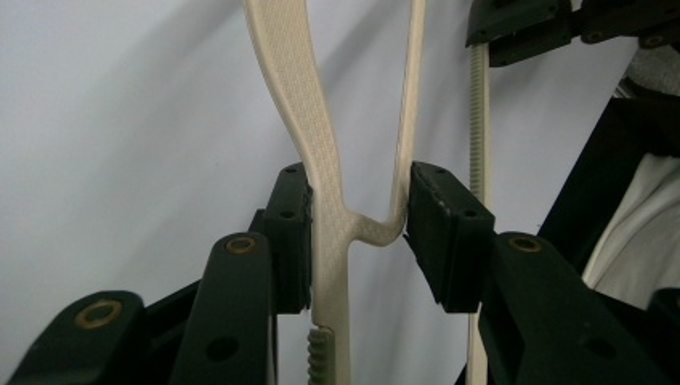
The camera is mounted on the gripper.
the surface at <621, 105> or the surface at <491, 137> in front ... The surface at <491, 137>
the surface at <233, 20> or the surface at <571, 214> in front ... The surface at <233, 20>
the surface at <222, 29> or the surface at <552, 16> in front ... The surface at <552, 16>
